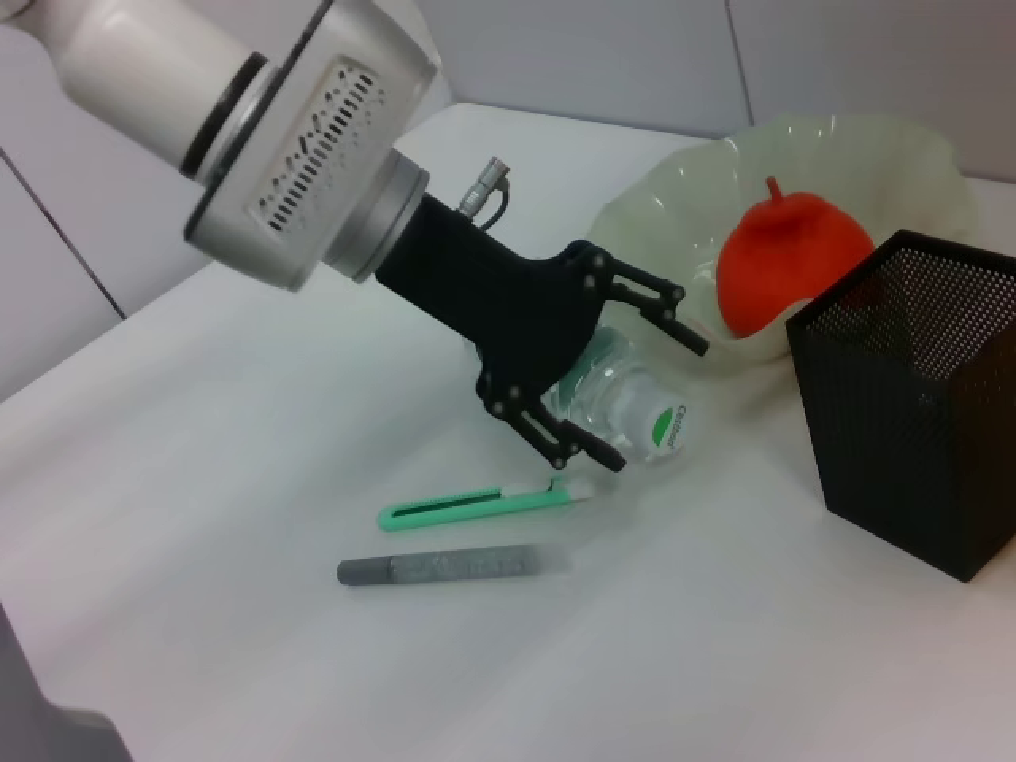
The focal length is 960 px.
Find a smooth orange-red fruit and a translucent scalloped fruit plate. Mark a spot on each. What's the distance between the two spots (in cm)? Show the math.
Smooth orange-red fruit: at (791, 261), depth ≈ 51.7 cm
Translucent scalloped fruit plate: at (913, 157), depth ≈ 57.7 cm
Gap across the image ≈ 11.2 cm
Depth gap = 57.7 - 51.7 = 6.0 cm
Total distance = sqrt(gap across the image^2 + depth gap^2) = sqrt(11.2^2 + 6.0^2) = 12.7 cm
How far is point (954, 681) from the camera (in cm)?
36.3
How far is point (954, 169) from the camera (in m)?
0.55
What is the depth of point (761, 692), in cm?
38.7
